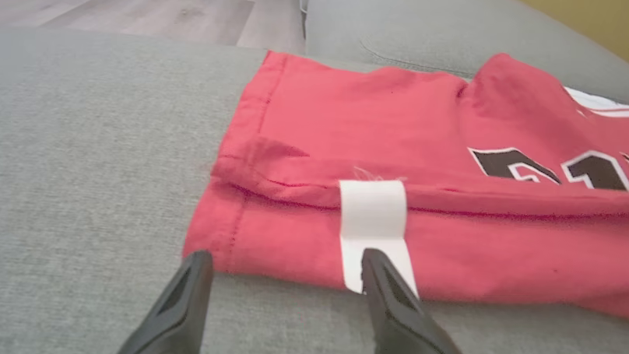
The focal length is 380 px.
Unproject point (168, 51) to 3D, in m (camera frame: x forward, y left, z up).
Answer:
(0.318, 0.119, 0.101)

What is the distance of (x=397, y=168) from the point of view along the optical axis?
0.573 feet

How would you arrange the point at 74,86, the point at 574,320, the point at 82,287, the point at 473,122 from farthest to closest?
1. the point at 473,122
2. the point at 74,86
3. the point at 574,320
4. the point at 82,287

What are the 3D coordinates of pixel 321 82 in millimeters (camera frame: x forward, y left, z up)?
(285, -4, 67)

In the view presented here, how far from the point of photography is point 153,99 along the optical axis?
0.237m

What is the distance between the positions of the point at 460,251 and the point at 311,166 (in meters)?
0.069

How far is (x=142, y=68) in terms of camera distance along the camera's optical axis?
27.7 cm

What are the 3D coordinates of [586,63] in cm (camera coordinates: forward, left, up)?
(64.2, -42.2, 17.5)

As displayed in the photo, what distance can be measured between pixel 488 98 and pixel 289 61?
147 mm

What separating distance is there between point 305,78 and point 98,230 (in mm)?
187

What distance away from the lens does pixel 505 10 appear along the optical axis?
83.2 cm

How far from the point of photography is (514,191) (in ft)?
0.569

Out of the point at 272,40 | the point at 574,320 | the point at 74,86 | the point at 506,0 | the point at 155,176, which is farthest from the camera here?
the point at 272,40

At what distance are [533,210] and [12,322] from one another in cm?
20.3

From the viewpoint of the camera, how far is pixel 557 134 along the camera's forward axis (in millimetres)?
243

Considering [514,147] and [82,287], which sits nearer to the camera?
[82,287]

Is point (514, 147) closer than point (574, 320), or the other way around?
point (574, 320)

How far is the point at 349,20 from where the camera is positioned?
719 millimetres

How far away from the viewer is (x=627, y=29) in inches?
33.00

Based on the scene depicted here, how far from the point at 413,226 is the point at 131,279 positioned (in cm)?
11.0

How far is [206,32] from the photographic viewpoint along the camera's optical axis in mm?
1628

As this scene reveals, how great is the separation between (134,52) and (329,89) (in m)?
0.158

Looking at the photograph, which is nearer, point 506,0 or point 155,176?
point 155,176
